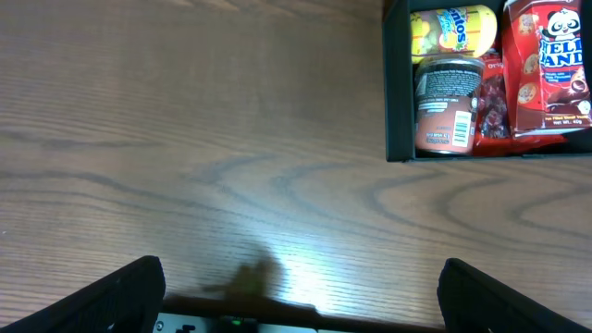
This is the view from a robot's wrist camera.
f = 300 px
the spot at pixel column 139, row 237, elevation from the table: 0 millimeters
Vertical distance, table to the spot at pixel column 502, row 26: 43 millimeters
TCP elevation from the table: 289 millimeters
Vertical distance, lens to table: 384 millimeters
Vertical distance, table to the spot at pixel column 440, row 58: 60 millimeters
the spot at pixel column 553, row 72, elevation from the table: 82 millimeters
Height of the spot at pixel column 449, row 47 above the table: 54 millimeters
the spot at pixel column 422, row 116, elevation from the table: 55 millimeters
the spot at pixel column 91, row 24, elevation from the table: 0 millimeters
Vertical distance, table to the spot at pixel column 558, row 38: 82 millimeters
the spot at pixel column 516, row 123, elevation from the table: 66 millimeters
